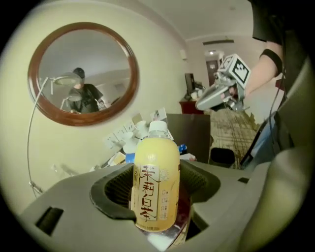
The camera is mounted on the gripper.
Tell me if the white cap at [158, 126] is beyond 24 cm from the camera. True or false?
false

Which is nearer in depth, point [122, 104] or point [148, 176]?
Going with point [148, 176].

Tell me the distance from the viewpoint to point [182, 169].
9.8 cm from the camera.

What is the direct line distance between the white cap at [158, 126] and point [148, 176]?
About 7.4 cm.

